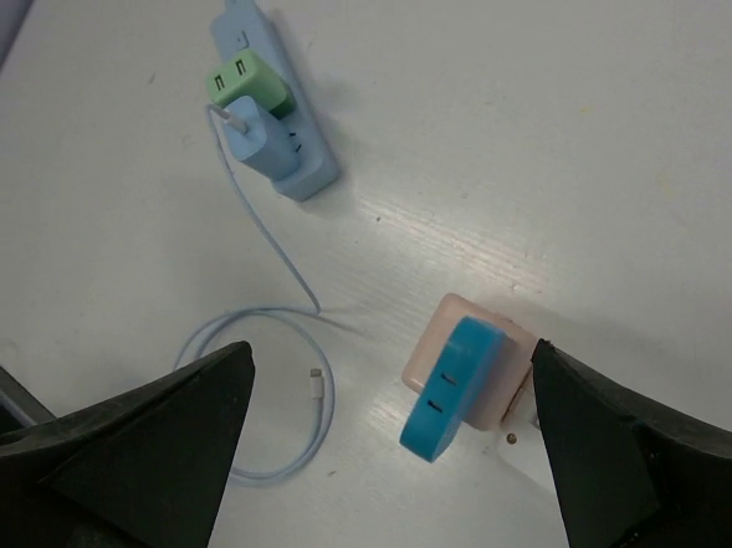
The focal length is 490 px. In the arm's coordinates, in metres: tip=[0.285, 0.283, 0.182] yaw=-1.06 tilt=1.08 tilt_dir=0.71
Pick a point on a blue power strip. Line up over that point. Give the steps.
Blue power strip: pixel (241, 27)
Going straight down, the gripper lands at: (443, 362)
Offset right in the picture ≈ -0.186 m
Offset up in the picture ≈ 0.266 m
Picture right, in the arm's axes = (cos(yaw), sin(yaw)) = (cos(-1.06), sin(-1.06)) = (0.489, -0.872)
Picture up, in the arm's axes = (-sin(yaw), cos(yaw)) = (0.872, 0.489)
Move = offset right * picture right + offset up * picture up = -0.186 * (0.489, -0.872) + 0.266 * (0.872, 0.489) = (0.141, 0.292) m
Goal = tip + move = (0.285, 0.283) + (0.141, 0.292) = (0.426, 0.575) m
Distance to move = sqrt(0.141^2 + 0.292^2) = 0.324 m
Already lined up (within 0.02 m)? 0.324 >= 0.02, so no
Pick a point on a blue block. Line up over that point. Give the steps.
Blue block: pixel (460, 375)
Going straight down, the gripper lands at: (443, 362)
Offset right in the picture ≈ 0.007 m
Offset up in the picture ≈ -0.006 m
Picture right, in the arm's axes = (cos(yaw), sin(yaw)) = (cos(-1.06), sin(-1.06)) = (0.489, -0.872)
Picture up, in the arm's axes = (-sin(yaw), cos(yaw)) = (0.872, 0.489)
Move = offset right * picture right + offset up * picture up = 0.007 * (0.489, -0.872) + (-0.006) * (0.872, 0.489) = (-0.002, -0.009) m
Goal = tip + move = (0.285, 0.283) + (-0.002, -0.009) = (0.283, 0.274) m
Distance to move = sqrt((-0.002)^2 + (-0.009)^2) = 0.009 m
Already lined up (within 0.02 m)? 0.009 < 0.02, so yes
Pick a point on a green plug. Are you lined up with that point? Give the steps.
Green plug: pixel (246, 75)
Going straight down, the gripper lands at: (443, 362)
Offset right in the picture ≈ -0.141 m
Offset up in the picture ≈ 0.187 m
Picture right, in the arm's axes = (cos(yaw), sin(yaw)) = (cos(-1.06), sin(-1.06)) = (0.489, -0.872)
Picture up, in the arm's axes = (-sin(yaw), cos(yaw)) = (0.872, 0.489)
Move = offset right * picture right + offset up * picture up = -0.141 * (0.489, -0.872) + 0.187 * (0.872, 0.489) = (0.094, 0.214) m
Goal = tip + move = (0.285, 0.283) + (0.094, 0.214) = (0.379, 0.497) m
Distance to move = sqrt(0.094^2 + 0.214^2) = 0.234 m
Lined up (within 0.02 m)? 0.234 >= 0.02, so no
